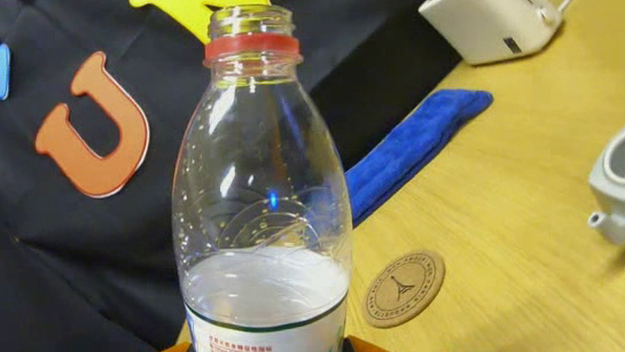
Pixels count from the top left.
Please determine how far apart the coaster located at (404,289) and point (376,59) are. About 46.0 cm.
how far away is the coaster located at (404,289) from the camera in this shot 32.8 cm or so.
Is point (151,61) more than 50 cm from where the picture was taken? Yes
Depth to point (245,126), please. About 10.1 cm from the camera.
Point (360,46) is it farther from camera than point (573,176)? Yes
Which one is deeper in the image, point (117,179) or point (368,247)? Point (117,179), I'd say.
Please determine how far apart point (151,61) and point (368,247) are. About 55.8 cm, straight-line.
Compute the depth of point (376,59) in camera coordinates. 61.7 cm.
